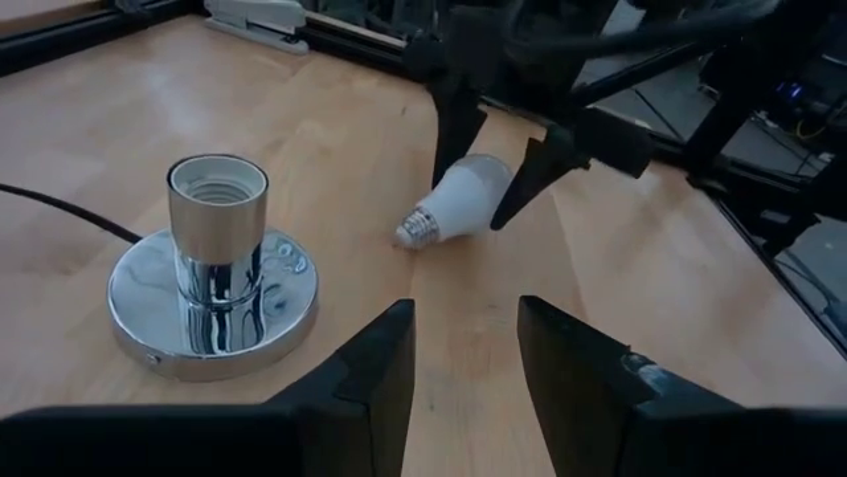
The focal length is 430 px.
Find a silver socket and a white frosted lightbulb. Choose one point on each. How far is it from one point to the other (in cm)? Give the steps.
Silver socket: pixel (215, 252), depth ≈ 18.5 cm
White frosted lightbulb: pixel (453, 196), depth ≈ 29.3 cm
Difference in the image plane ≈ 11.6 cm
Depth difference = 29.3 - 18.5 = 10.8 cm
Total distance = √(difference in the image plane² + depth difference²) = √(11.6² + 10.8²) = 15.8 cm
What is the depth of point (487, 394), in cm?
23.3
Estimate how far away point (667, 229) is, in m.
0.457
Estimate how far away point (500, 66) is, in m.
0.227
